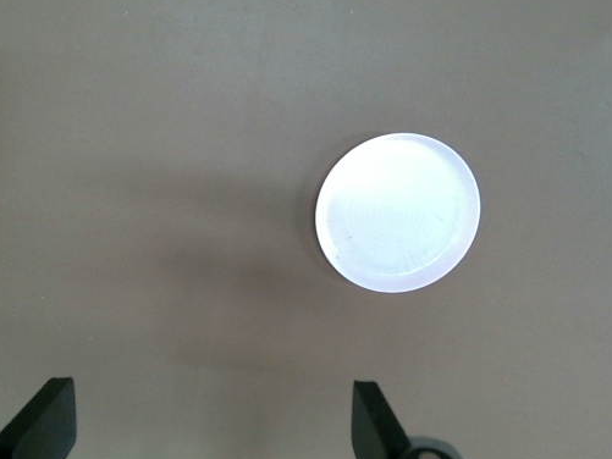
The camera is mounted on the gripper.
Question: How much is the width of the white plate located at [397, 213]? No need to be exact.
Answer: 19 centimeters

